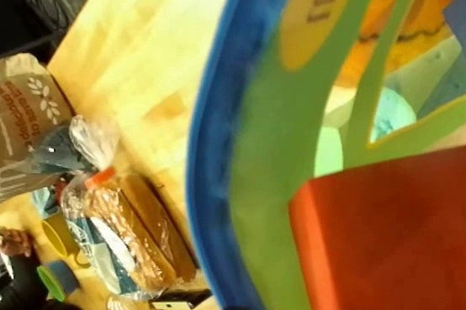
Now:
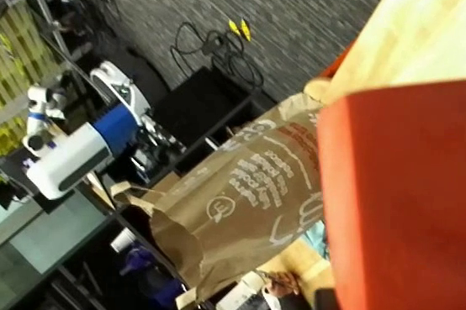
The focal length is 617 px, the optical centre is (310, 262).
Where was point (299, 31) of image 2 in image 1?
out of view
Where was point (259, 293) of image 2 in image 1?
out of view
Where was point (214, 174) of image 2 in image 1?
out of view
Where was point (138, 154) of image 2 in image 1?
out of view
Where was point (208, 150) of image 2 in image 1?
out of view
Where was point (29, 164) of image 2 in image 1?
out of view
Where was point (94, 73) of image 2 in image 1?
out of view
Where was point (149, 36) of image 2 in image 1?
out of view
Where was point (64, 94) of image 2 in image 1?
out of view
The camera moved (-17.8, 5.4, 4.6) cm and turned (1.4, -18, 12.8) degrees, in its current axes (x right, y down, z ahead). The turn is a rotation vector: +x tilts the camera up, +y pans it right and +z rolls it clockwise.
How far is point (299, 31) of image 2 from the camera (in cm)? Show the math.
In image 1: out of view, so can't triangulate
Depth by eye ≈ 287.1 cm
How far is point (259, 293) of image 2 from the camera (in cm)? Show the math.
In image 1: out of view, so can't triangulate
Depth by eye ≈ 250.1 cm
